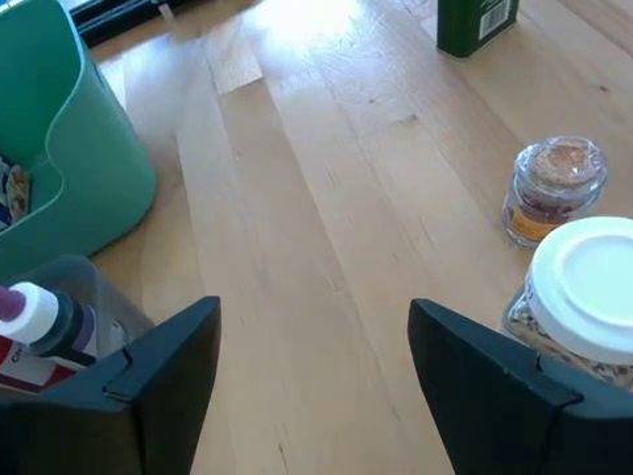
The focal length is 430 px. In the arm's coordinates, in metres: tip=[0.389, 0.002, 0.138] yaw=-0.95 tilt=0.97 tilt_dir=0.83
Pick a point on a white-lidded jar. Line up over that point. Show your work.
White-lidded jar: pixel (600, 309)
Where the gripper would land: (376, 423)
Gap right in the picture ≈ 0.078 m
Gap up in the picture ≈ 0.007 m
Picture right, in the arm's axes = (cos(yaw), sin(yaw)) = (cos(-0.95), sin(-0.95)) = (0.582, -0.813)
Picture up, in the arm's axes = (-sin(yaw), cos(yaw)) = (0.813, 0.582)
Move = gap right × picture right + gap up × picture up = 0.078 × (0.582, -0.813) + 0.007 × (0.813, 0.582) = (0.051, -0.059) m
New position = tip + move = (0.389, 0.002) + (0.051, -0.059) = (0.440, -0.057) m
Length of the move = √(0.051² + (-0.059)²) = 0.078 m
Lined up before moving (within 0.02 m)? 0.078 ≥ 0.02, so no
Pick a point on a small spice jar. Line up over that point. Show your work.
Small spice jar: pixel (558, 180)
Where the gripper would land: (376, 423)
Gap right in the picture ≈ 0.105 m
Gap up in the picture ≈ 0.091 m
Picture right, in the arm's axes = (cos(yaw), sin(yaw)) = (cos(-0.95), sin(-0.95)) = (0.582, -0.813)
Picture up, in the arm's axes = (-sin(yaw), cos(yaw)) = (0.813, 0.582)
Move = gap right × picture right + gap up × picture up = 0.105 × (0.582, -0.813) + 0.091 × (0.813, 0.582) = (0.135, -0.032) m
New position = tip + move = (0.389, 0.002) + (0.135, -0.032) = (0.524, -0.030) m
Length of the move = √(0.135² + (-0.032)²) = 0.139 m
Lined up before moving (within 0.02 m)? 0.139 ≥ 0.02, so no
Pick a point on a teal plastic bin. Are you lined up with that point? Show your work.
Teal plastic bin: pixel (13, 79)
Where the gripper would land: (376, 423)
Gap right in the picture ≈ -0.263 m
Gap up in the picture ≈ 0.279 m
Picture right, in the arm's axes = (cos(yaw), sin(yaw)) = (cos(-0.95), sin(-0.95)) = (0.582, -0.813)
Picture up, in the arm's axes = (-sin(yaw), cos(yaw)) = (0.813, 0.582)
Move = gap right × picture right + gap up × picture up = -0.263 × (0.582, -0.813) + 0.279 × (0.813, 0.582) = (0.074, 0.376) m
New position = tip + move = (0.389, 0.002) + (0.074, 0.376) = (0.463, 0.378) m
Length of the move = √(0.074² + 0.376²) = 0.383 m
Lined up (within 0.02 m)? 0.383 ≥ 0.02, so no
